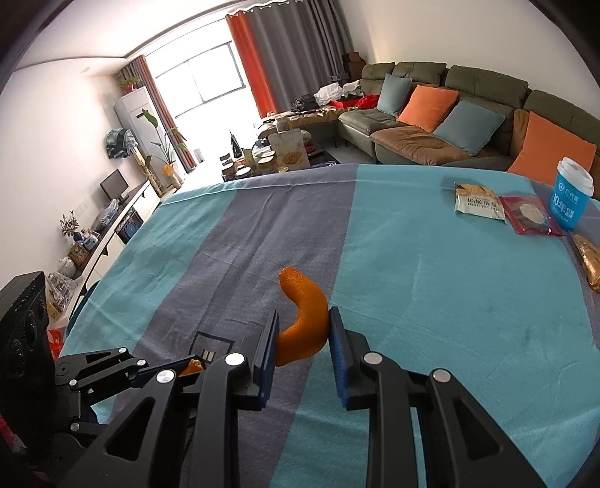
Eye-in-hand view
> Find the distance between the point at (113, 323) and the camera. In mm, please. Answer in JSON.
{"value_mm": 199}
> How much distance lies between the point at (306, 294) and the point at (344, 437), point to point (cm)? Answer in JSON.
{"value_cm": 8.5}
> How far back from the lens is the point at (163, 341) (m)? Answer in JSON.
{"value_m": 0.170}
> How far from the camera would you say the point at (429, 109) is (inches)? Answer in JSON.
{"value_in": 45.2}
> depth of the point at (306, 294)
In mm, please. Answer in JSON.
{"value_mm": 117}
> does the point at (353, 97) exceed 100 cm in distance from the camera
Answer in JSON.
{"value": true}
